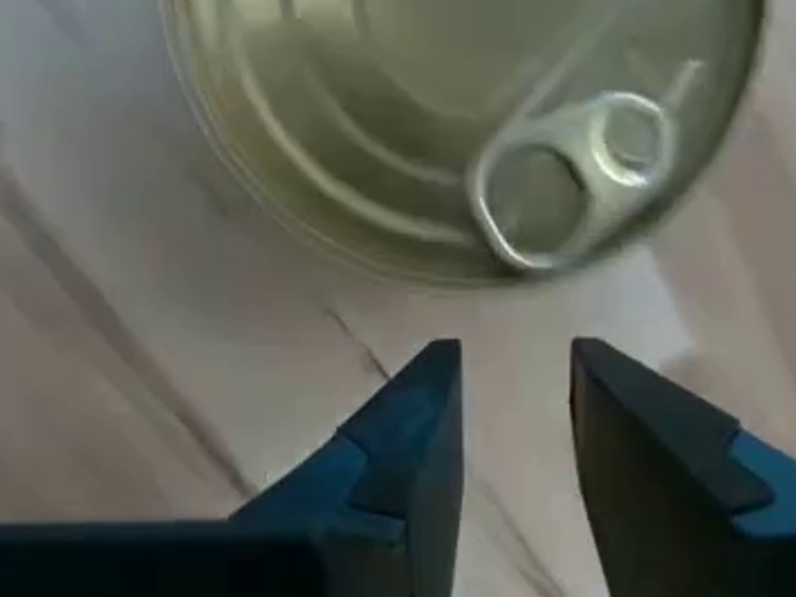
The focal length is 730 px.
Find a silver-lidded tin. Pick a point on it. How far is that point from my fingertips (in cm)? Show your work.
Where the fingertips would meet: pixel (529, 368), depth ≈ 10.9 cm
Silver-lidded tin: pixel (467, 5), depth ≈ 10.8 cm
Ahead = object depth − fingertip depth = 10.8 − 10.9 = -0.1 cm
Right of the fingertips ≈ -0.9 cm
Down from the fingertips ≈ -5.4 cm
Total distance = √(ahead² + right² + down²) = √((-0.1)² + (-0.9)² + (-5.4)²) = 5.5 cm
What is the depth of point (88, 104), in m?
0.12
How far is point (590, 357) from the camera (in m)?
0.10
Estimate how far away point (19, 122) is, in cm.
11.9
